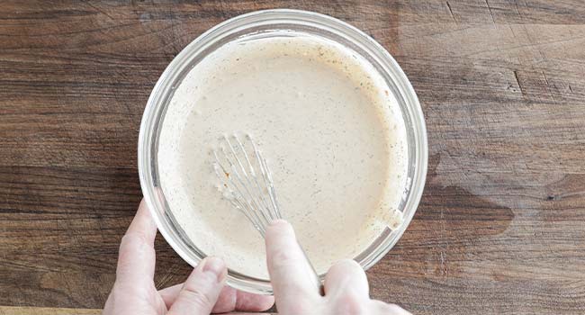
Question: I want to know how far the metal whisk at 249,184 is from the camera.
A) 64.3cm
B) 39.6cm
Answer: A

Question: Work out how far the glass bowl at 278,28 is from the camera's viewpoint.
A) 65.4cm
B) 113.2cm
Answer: A

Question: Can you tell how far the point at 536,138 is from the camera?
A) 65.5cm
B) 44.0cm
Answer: A

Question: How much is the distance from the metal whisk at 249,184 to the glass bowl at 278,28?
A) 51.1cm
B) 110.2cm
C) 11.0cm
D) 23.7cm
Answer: C

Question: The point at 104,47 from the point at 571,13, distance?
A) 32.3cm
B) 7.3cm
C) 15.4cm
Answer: A

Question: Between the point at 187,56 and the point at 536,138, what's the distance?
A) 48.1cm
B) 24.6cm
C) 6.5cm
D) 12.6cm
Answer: B

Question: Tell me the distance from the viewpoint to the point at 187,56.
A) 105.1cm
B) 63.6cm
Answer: B

